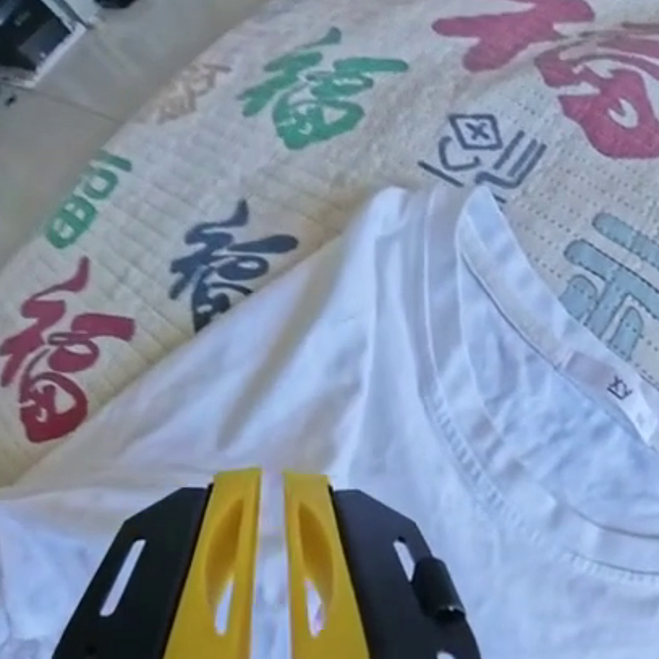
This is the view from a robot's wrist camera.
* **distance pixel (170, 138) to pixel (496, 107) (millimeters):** 217
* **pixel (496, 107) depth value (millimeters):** 260
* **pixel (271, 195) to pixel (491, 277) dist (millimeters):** 133
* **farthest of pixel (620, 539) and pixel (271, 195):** pixel (271, 195)
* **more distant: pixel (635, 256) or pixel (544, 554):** pixel (635, 256)
